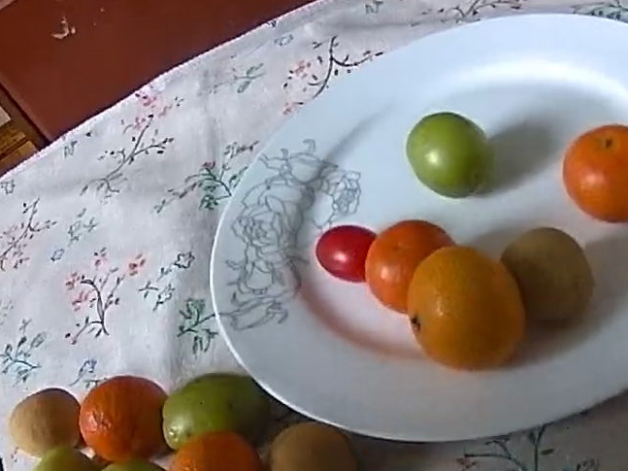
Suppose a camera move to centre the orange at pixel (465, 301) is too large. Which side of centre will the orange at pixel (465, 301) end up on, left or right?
Left
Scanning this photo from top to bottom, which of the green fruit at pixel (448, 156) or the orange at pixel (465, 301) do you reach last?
The orange
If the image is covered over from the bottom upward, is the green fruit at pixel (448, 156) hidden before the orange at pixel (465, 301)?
No
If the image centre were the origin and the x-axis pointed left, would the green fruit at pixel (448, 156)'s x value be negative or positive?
Negative
